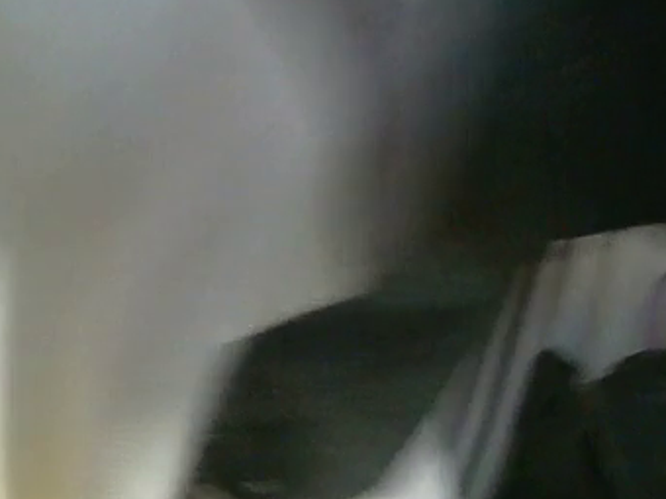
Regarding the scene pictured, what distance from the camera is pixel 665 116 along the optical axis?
6.5cm

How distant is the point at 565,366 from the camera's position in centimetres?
50.3

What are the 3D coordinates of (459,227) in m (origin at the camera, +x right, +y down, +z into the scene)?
(0.011, -0.002, 0.068)

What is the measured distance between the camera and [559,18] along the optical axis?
0.063 metres

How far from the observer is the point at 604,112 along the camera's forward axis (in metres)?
0.065

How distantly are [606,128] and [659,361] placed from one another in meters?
0.313

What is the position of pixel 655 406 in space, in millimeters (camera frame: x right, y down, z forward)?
(142, 69, 339)

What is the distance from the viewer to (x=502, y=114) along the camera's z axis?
0.214ft

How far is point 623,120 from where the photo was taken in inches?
2.56

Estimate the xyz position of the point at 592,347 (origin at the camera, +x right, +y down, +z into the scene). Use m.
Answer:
(0.177, 0.067, 0.528)

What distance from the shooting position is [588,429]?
36.4 centimetres

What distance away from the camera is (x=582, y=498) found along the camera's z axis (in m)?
0.371

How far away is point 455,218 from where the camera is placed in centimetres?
6.8
